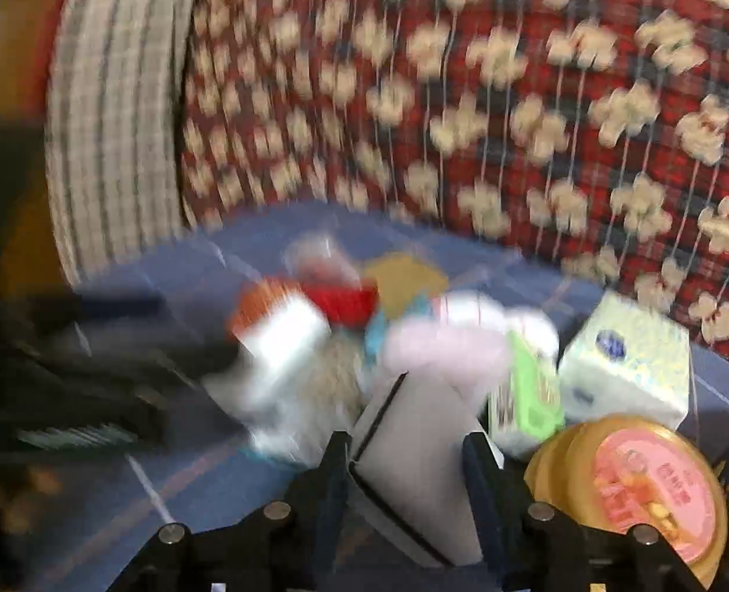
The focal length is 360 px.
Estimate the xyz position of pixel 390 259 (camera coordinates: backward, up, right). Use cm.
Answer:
(-30.3, 3.1, 2.2)

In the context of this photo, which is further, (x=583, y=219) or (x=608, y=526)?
(x=583, y=219)

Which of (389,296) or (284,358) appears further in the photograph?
(389,296)

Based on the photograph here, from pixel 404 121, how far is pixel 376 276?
29.2cm

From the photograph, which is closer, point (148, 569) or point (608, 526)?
point (148, 569)

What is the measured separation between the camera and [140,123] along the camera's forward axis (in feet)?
2.387

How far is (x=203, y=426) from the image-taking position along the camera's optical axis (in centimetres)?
19.5

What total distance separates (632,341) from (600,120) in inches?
10.18

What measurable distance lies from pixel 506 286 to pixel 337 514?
0.334m

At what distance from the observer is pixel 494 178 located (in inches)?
16.33

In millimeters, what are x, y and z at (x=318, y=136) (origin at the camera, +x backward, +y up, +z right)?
(-602, 289, -88)

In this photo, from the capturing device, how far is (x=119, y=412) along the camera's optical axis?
93 mm

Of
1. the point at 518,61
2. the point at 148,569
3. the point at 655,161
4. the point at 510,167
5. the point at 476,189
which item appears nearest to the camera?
the point at 148,569

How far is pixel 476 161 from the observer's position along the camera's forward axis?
420mm

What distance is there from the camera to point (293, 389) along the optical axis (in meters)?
0.191

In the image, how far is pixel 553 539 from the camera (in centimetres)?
5.4

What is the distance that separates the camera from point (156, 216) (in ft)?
2.848

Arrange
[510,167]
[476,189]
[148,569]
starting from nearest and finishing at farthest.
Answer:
1. [148,569]
2. [510,167]
3. [476,189]

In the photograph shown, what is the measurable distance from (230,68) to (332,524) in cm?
89.2

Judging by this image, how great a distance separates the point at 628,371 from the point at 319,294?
0.206 metres

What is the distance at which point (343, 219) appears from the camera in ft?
1.719

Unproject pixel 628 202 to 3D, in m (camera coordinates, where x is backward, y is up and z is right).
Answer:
(-0.316, 0.119, 0.288)

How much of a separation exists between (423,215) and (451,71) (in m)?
0.218
